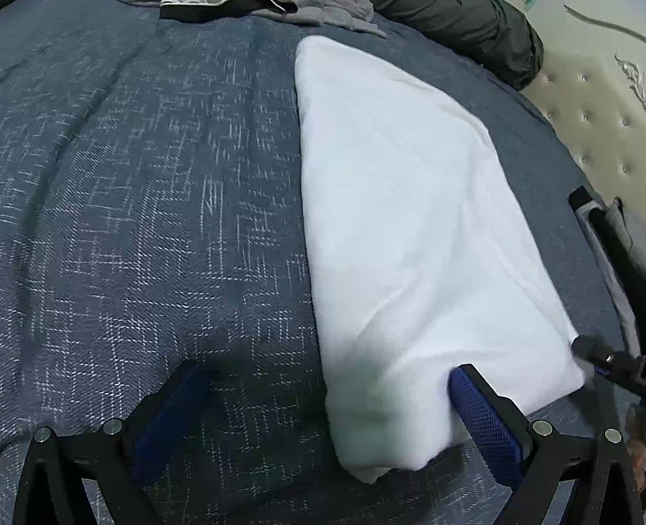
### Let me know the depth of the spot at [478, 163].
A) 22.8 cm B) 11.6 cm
A

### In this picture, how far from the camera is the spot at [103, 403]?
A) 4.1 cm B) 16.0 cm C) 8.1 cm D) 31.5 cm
C

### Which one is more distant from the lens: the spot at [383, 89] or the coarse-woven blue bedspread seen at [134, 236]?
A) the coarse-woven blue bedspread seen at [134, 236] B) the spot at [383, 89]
B

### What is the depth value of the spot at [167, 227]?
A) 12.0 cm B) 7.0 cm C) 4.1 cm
A

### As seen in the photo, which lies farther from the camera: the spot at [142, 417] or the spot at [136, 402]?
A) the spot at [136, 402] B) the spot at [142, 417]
A

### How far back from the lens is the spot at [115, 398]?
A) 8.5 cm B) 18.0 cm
A

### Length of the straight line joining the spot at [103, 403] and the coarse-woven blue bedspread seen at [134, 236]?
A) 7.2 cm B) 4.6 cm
A

